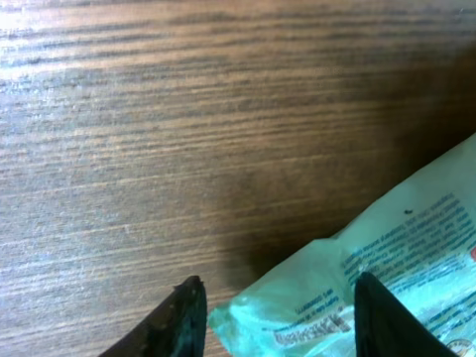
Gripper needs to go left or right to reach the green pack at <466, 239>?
right
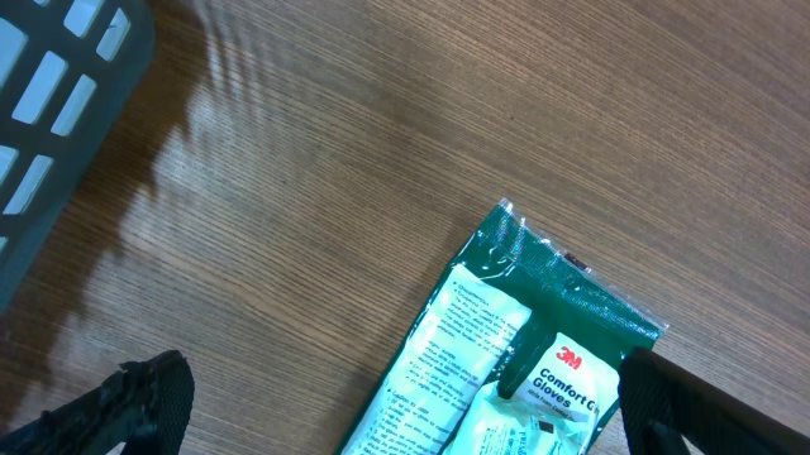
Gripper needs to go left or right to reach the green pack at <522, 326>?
right
